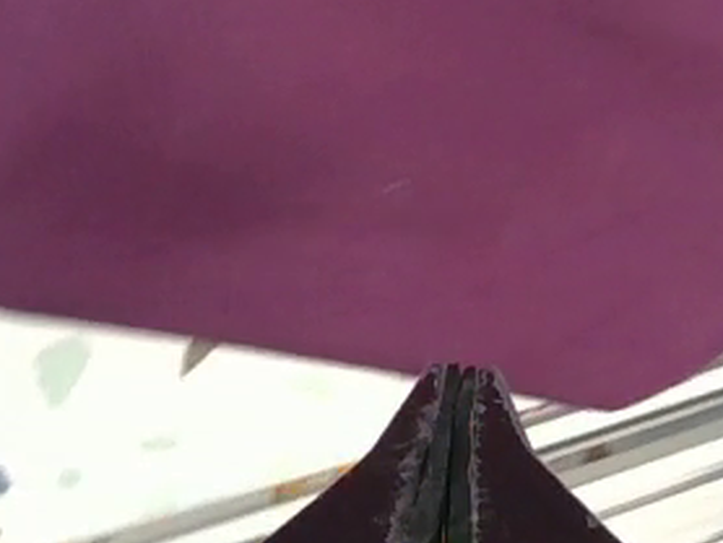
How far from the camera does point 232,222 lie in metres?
0.19

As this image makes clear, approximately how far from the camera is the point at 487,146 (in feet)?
0.65

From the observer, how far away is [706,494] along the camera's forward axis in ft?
1.16

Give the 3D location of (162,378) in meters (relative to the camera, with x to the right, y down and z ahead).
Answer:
(-0.051, 0.028, 0.279)

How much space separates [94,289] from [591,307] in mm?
103

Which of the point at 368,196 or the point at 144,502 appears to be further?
the point at 144,502

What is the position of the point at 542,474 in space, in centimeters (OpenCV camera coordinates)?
(1.8, 2.0, 10.1)

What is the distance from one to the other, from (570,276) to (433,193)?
40mm

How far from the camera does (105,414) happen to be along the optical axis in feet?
0.92

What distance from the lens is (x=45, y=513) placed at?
28.9cm

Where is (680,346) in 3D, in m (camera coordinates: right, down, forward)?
(0.075, 0.018, 0.233)

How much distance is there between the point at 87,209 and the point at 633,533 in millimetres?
241

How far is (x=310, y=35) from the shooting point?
0.18 metres

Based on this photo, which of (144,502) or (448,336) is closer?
(448,336)

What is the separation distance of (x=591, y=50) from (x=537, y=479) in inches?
4.71

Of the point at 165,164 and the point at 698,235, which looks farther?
the point at 698,235

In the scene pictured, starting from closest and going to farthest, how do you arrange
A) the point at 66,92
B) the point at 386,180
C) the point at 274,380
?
the point at 66,92 → the point at 386,180 → the point at 274,380

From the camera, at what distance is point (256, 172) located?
0.19 m

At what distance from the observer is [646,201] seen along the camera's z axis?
0.21 metres

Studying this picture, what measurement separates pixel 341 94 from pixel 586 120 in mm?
52

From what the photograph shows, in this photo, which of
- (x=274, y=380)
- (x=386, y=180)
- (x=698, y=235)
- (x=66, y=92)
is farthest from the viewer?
(x=274, y=380)

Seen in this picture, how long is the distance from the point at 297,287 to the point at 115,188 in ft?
0.13

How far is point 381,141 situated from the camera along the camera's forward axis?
19.2 centimetres
